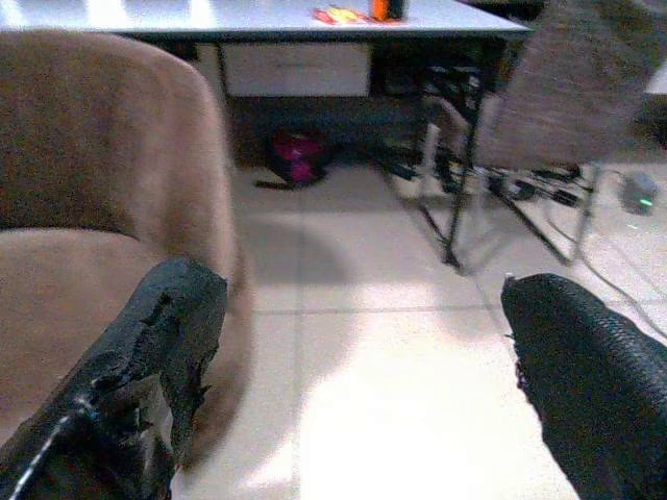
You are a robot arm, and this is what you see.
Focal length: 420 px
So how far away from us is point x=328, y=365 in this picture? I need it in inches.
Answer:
41.6 inches
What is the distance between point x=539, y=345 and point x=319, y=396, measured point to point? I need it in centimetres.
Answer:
95.7 centimetres
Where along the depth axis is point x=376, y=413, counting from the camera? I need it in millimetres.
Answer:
949 millimetres
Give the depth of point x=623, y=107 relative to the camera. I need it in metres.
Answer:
0.983 metres
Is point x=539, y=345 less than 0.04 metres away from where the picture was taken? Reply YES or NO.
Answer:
NO
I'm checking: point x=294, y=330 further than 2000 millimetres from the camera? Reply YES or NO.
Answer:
NO
